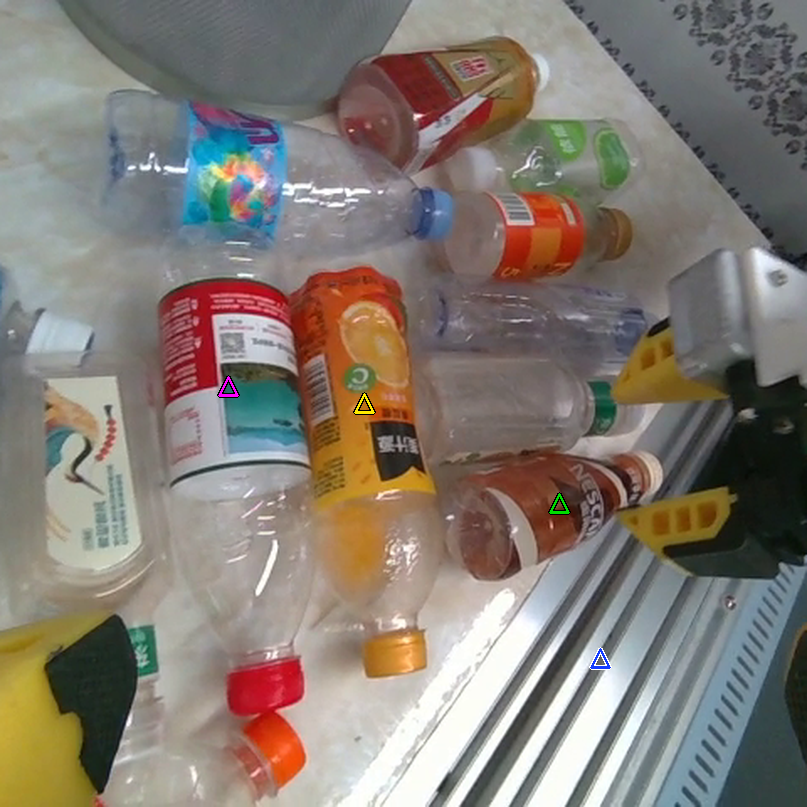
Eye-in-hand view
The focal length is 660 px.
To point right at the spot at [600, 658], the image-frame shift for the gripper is down.
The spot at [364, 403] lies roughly 23.5 centimetres from the fingertips.
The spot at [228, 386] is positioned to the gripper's left.
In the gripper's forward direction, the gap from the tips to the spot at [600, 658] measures 22.6 centimetres.
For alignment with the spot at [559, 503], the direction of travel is right.
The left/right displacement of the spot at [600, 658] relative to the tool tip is 8.7 centimetres to the right.
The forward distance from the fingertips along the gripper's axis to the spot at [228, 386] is 19.5 centimetres.
